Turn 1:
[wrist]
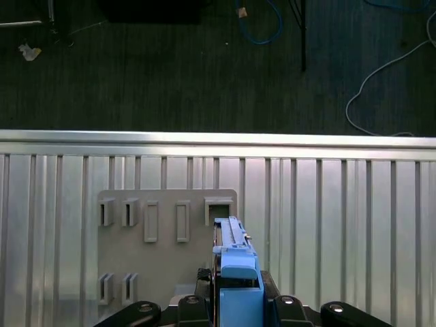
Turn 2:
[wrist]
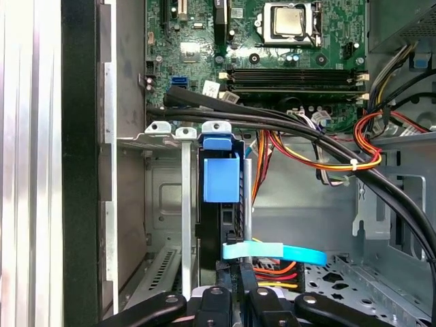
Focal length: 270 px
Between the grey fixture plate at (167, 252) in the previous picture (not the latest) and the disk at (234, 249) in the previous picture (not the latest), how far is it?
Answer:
About 278 mm apart.
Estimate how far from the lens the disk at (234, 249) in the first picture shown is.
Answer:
I'd say 148 mm.
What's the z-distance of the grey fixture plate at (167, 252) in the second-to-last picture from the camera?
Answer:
It's roughly 400 mm from the lens.
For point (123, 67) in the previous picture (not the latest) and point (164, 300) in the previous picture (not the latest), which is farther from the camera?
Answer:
Point (123, 67) in the previous picture (not the latest) is the more distant one.
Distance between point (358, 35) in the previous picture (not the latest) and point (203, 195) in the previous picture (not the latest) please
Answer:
It's about 1284 mm.
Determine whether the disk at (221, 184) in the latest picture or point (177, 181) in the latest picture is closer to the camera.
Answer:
Pretty sure it's the disk at (221, 184) in the latest picture.
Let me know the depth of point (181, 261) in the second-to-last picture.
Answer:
About 401 mm.
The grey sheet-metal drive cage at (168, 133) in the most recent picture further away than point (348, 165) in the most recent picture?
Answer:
no
